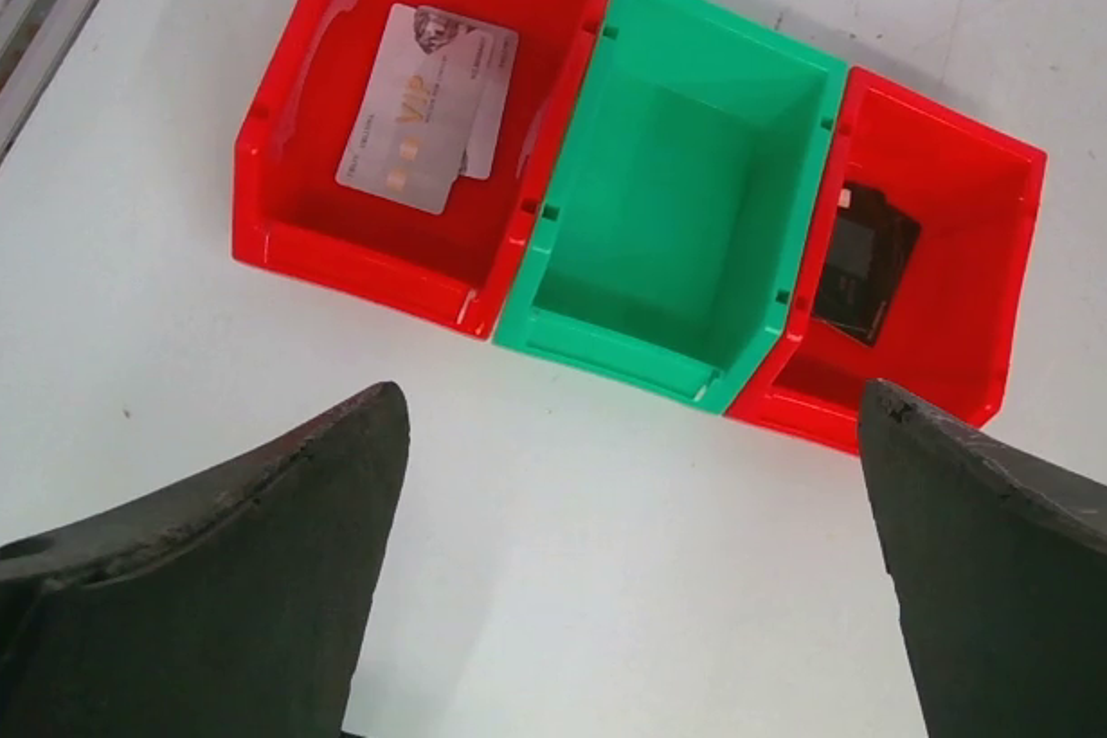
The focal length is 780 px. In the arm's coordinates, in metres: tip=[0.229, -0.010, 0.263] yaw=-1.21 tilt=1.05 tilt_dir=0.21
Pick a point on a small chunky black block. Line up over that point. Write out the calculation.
Small chunky black block: at (866, 260)
Going straight down, the gripper lands at: (509, 417)
Error right in the picture ≈ 0.204 m
Error up in the picture ≈ 0.091 m
Picture right, in the arm's axes = (cos(yaw), sin(yaw)) = (cos(-1.21), sin(-1.21)) = (0.353, -0.936)
Picture up, in the arm's axes = (-sin(yaw), cos(yaw)) = (0.936, 0.353)
Move = error right × picture right + error up × picture up = 0.204 × (0.353, -0.936) + 0.091 × (0.936, 0.353) = (0.157, -0.159) m
Goal = tip + move = (0.229, -0.010) + (0.157, -0.159) = (0.386, -0.169) m
Distance to move = √(0.157² + (-0.159)²) = 0.223 m
Lined up to begin with (within 0.02 m)? 0.223 ≥ 0.02, so no
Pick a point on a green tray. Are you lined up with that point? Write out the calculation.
Green tray: at (584, 260)
Going straight down, the gripper lands at: (509, 417)
Error right in the picture ≈ 0.038 m
Error up in the picture ≈ 0.083 m
Picture right, in the arm's axes = (cos(yaw), sin(yaw)) = (cos(-1.21), sin(-1.21)) = (0.353, -0.936)
Picture up, in the arm's axes = (-sin(yaw), cos(yaw)) = (0.936, 0.353)
Move = error right × picture right + error up × picture up = 0.038 × (0.353, -0.936) + 0.083 × (0.936, 0.353) = (0.091, -0.006) m
Goal = tip + move = (0.229, -0.010) + (0.091, -0.006) = (0.320, -0.016) m
Distance to move = √(0.091² + (-0.006)²) = 0.091 m
Lined up (within 0.02 m)? 0.091 ≥ 0.02, so no
